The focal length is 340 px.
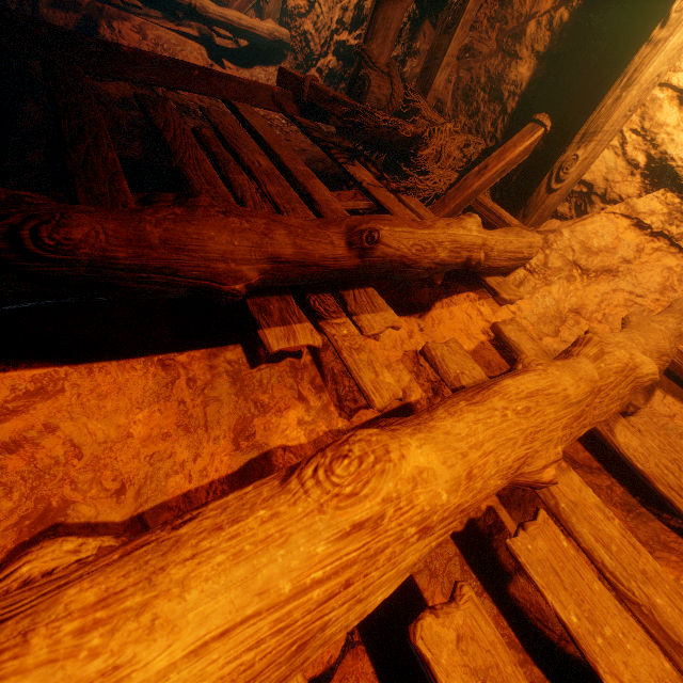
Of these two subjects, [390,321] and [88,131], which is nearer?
[390,321]

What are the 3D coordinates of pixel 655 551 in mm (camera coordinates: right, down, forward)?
(1561, 1042, 1696)

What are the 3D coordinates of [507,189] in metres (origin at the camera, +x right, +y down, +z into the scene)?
(1.62, -1.48, 3.33)

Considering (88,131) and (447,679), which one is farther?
(88,131)

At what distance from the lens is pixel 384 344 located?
217 cm

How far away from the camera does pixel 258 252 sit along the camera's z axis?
135 cm

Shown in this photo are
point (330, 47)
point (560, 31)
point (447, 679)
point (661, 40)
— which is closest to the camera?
point (447, 679)

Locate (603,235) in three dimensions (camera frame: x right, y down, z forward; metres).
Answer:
(2.12, -0.86, 2.76)

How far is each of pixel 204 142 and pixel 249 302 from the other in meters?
1.70

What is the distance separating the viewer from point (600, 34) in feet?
9.04

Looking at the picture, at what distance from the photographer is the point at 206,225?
126cm

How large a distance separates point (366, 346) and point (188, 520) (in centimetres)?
103

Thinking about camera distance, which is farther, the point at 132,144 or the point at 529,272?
the point at 132,144

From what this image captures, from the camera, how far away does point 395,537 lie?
715mm

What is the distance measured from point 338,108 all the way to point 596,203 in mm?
2544

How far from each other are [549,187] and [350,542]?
10.9 ft

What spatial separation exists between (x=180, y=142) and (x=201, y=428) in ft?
6.38

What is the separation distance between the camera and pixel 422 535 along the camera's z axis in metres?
0.78

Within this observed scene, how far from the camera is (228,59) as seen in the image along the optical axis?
19.7 feet

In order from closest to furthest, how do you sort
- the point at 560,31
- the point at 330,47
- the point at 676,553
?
the point at 676,553 → the point at 560,31 → the point at 330,47

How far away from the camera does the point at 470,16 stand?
3.36 meters

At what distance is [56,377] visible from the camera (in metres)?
1.22

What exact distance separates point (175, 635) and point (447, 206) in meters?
3.34
